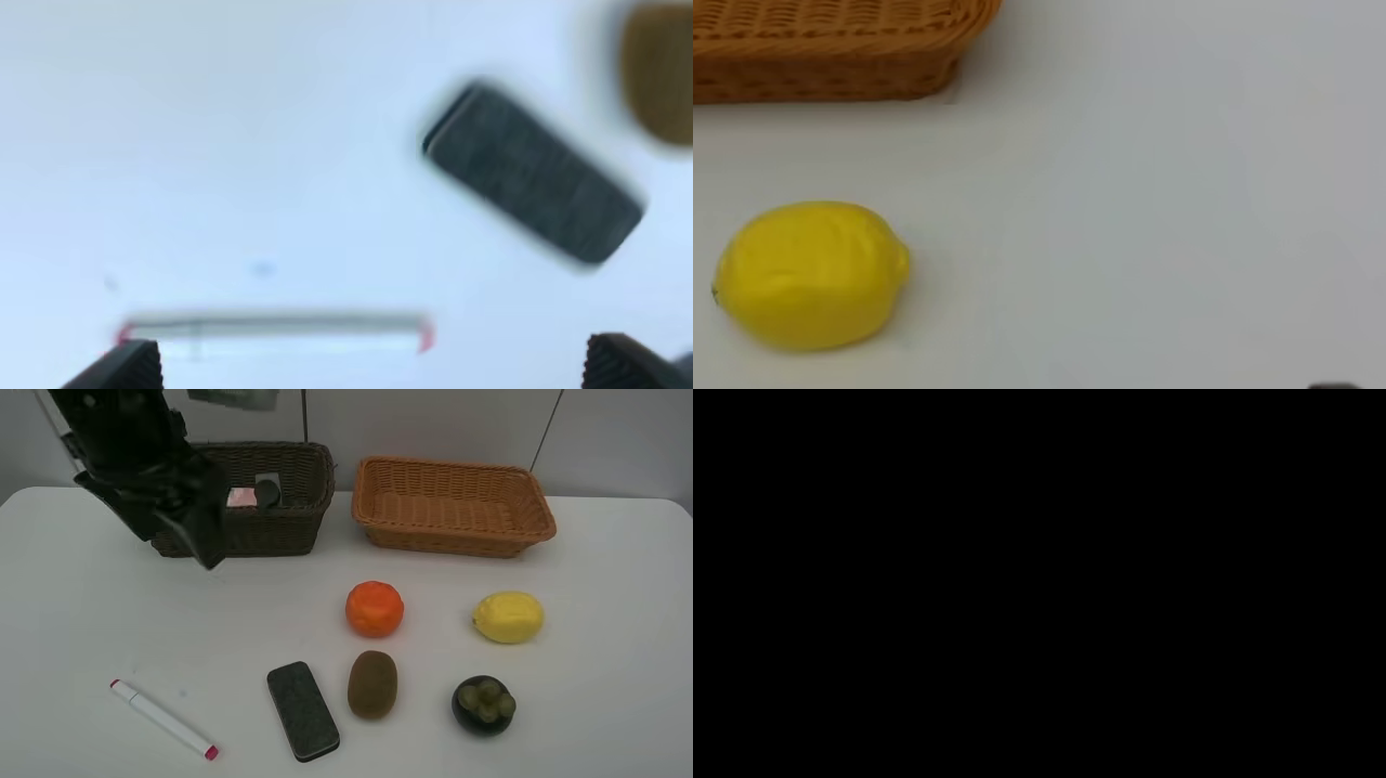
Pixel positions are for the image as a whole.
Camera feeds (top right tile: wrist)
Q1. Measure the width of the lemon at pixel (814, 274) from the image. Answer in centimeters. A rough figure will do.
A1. It measures about 8 centimeters.

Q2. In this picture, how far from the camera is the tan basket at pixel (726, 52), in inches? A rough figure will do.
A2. Close to 20 inches.

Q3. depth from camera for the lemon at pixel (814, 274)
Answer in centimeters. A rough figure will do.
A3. Somewhere near 42 centimeters.

